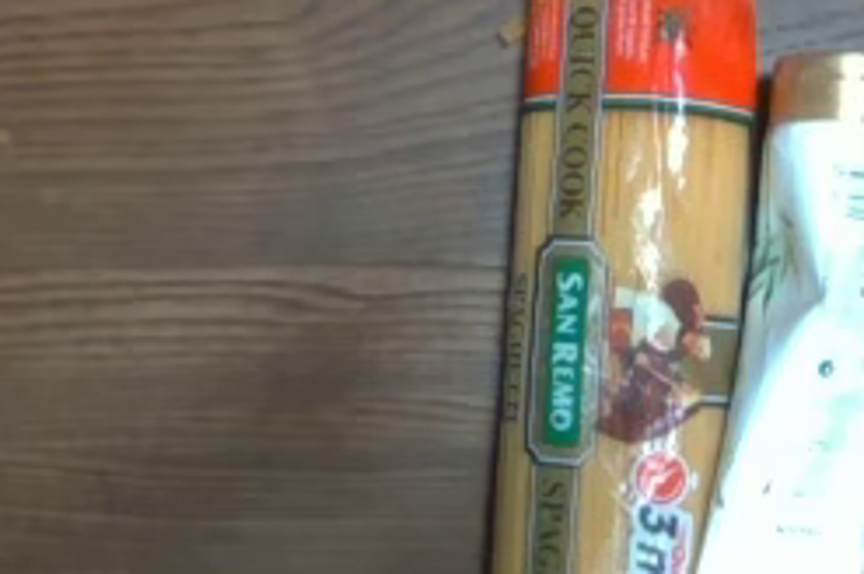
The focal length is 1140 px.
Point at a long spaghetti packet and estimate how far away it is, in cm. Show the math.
Pixel: (627, 264)
Endpoints: (505, 356), (728, 371)
Size in the image = √((728 − 505)² + (371 − 356)²) = 224 px
True size ≈ 8.0 cm
Distance from the camera = focal length × true size ÷ size in the image = 1140 × 8.0 ÷ 224 = 40.7 cm
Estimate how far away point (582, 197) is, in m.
0.412
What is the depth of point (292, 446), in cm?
44.2
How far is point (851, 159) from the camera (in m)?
0.392
